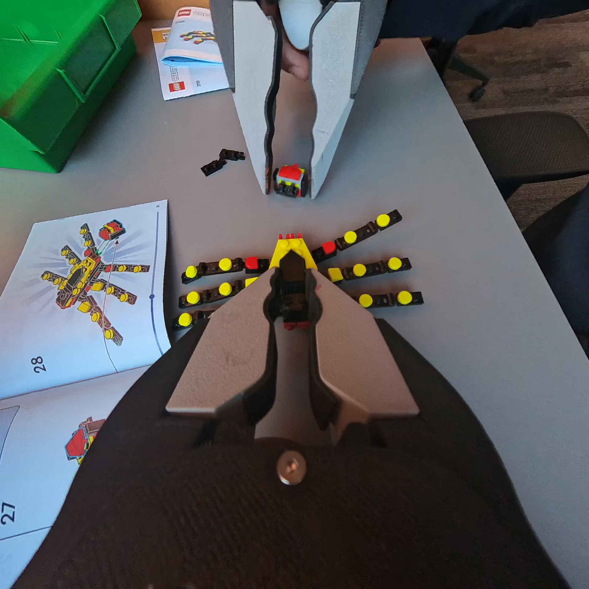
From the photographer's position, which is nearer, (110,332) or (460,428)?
(460,428)

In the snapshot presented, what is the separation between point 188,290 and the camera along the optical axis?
6.78 inches

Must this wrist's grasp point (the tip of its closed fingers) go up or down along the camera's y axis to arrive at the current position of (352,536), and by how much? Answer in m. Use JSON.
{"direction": "down", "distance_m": 0.055}

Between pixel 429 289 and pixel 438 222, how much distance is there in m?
0.06

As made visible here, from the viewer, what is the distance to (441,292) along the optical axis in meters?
0.17

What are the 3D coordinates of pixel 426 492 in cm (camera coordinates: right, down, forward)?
(2.5, 3.7, 4.6)

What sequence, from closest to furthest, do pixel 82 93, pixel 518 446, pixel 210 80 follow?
pixel 518 446
pixel 82 93
pixel 210 80

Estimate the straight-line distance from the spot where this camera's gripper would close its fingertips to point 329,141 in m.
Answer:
0.09

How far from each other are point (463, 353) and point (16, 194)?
0.36m

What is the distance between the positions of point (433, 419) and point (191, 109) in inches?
12.14

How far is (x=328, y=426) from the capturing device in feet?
0.46

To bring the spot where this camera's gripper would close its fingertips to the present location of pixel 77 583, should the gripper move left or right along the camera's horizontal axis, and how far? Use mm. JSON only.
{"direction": "left", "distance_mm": 32}

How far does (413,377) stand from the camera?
0.07m

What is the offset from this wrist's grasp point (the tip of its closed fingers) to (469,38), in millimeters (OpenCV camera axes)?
(1112, -1611, 1417)

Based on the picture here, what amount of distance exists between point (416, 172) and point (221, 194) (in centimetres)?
16.5

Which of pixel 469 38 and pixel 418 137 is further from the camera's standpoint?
pixel 469 38

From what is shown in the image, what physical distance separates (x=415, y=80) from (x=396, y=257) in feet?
0.70

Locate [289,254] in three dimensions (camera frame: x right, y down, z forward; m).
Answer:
(-0.003, -0.025, 0.157)

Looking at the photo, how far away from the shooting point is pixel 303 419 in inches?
5.61

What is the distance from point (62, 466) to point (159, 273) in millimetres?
111

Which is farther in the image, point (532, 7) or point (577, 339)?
point (532, 7)

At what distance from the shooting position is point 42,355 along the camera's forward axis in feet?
0.48

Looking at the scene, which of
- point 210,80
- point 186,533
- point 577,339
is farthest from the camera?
point 210,80

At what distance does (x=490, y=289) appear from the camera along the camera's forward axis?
0.559 feet

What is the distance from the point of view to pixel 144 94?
250 mm

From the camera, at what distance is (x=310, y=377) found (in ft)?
0.25

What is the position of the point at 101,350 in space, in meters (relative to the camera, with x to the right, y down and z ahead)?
(-0.116, 0.034, 0.149)
